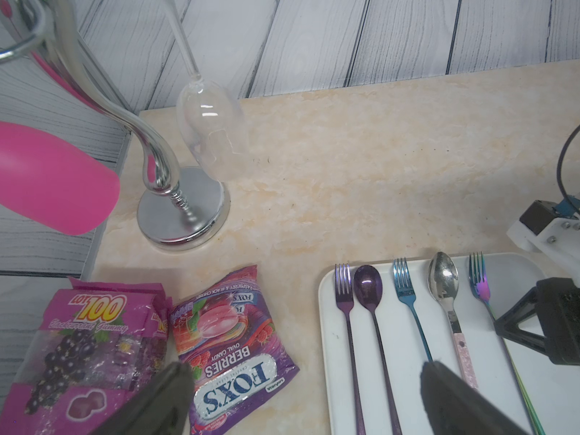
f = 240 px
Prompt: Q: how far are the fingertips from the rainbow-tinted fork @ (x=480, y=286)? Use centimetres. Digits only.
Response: 32.6

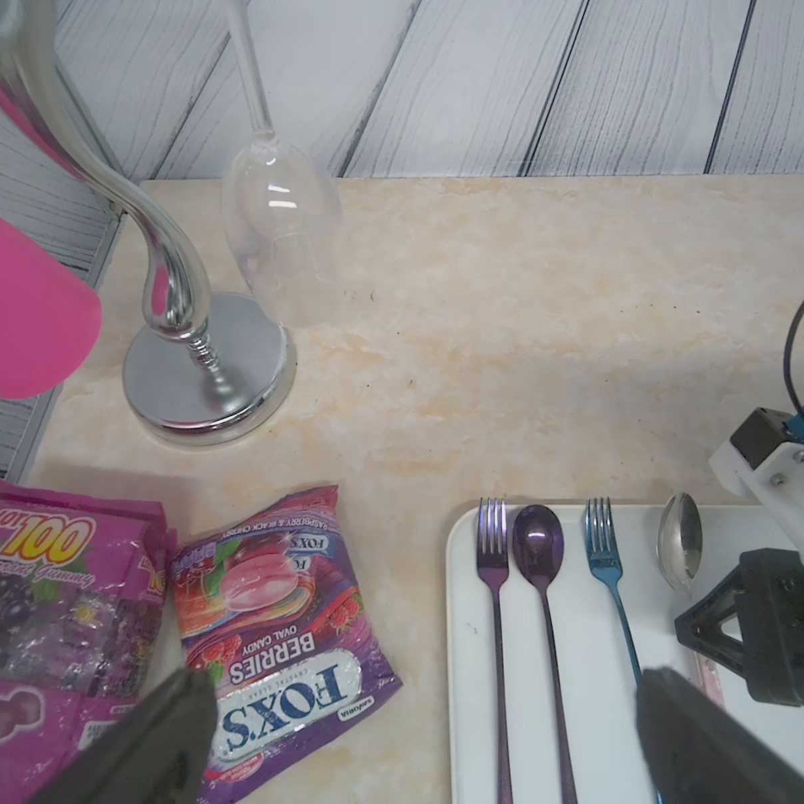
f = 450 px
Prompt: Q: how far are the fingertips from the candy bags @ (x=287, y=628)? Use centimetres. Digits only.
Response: 22.2

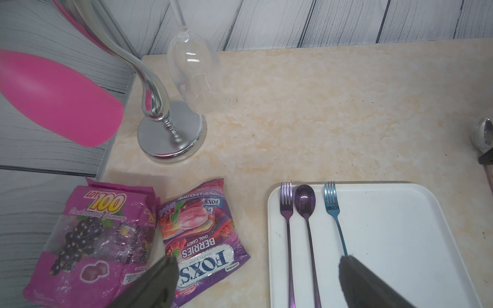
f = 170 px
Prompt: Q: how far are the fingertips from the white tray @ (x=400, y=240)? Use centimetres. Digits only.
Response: 32.6

